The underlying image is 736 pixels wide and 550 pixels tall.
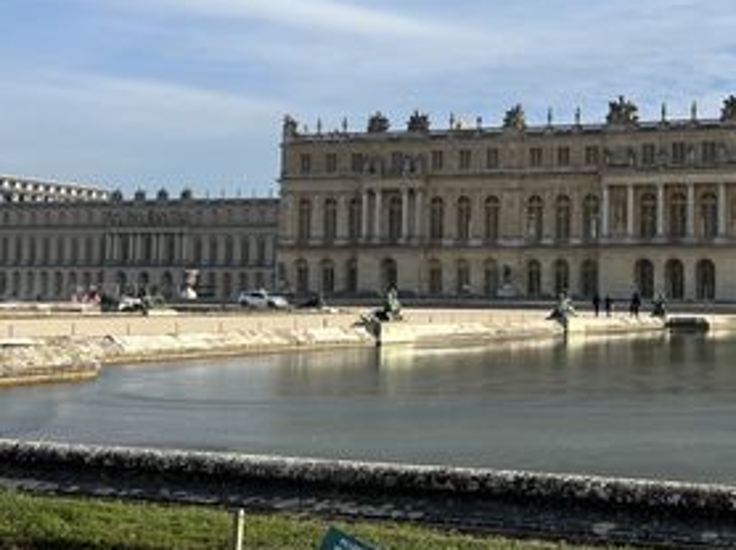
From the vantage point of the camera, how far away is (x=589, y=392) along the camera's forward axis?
24624 millimetres

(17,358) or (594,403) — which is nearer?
(594,403)

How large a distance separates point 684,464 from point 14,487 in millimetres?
7131

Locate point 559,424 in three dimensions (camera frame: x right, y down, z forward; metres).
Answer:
(2.84, 2.22, 18.93)

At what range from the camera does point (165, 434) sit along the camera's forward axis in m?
17.7

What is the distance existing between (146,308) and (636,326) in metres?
21.3

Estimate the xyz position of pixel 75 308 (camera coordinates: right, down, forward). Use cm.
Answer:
(-1314, 147, 6067)

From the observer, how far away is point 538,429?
59.5ft

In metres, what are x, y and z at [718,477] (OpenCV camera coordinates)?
(3.69, 2.14, 13.32)

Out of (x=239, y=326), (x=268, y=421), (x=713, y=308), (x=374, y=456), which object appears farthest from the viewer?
(x=713, y=308)

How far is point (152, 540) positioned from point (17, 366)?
17848 millimetres

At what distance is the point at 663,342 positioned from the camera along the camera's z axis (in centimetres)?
4706

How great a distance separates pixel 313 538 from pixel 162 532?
3.70ft

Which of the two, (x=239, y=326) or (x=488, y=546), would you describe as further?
(x=239, y=326)

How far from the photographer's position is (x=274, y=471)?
11403 mm

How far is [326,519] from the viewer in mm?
10697

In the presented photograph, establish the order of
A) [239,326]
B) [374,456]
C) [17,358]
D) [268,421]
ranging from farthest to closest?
[239,326] > [17,358] > [268,421] > [374,456]

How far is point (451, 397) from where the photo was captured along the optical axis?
76.3 feet

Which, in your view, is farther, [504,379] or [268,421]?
[504,379]

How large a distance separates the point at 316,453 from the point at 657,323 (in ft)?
140

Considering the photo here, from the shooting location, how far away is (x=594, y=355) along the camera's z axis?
1486 inches

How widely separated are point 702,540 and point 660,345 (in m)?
36.4

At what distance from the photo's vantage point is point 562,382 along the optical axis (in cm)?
2738
